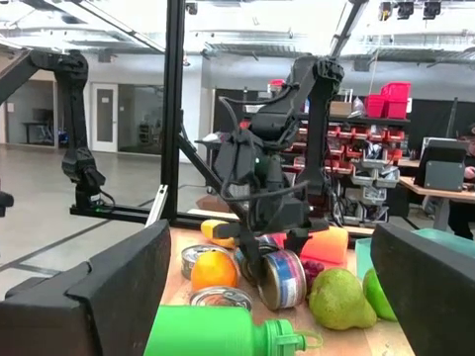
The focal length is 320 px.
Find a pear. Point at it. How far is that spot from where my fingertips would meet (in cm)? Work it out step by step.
Where the fingertips would meet: at (268, 233), depth ≈ 10.9 cm
Pear: at (342, 311), depth ≈ 40.8 cm
Forward = object depth − fingertip depth = 40.8 − 10.9 = 29.9 cm
Right of the fingertips ≈ 12.5 cm
Down from the fingertips ≈ 15.2 cm
Straight-line distance = √(forward² + right² + down²) = √(29.9² + 12.5² + 15.2²) = 35.8 cm
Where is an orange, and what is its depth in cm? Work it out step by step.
Location: (215, 273)
Opposite edges: (192, 271), (236, 268)
Span in the image = √((236 − 192)² + (271 − 268)²) = 44 px
Actual span ≈ 6.6 cm
Depth = focal length × actual span / span in the image = 320 × 6.6 / 44 = 48.0 cm
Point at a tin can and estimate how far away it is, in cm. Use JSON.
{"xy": [189, 251], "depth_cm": 57.4}
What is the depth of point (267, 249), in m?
0.49
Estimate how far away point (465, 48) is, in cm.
428.3
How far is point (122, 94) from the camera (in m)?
5.30
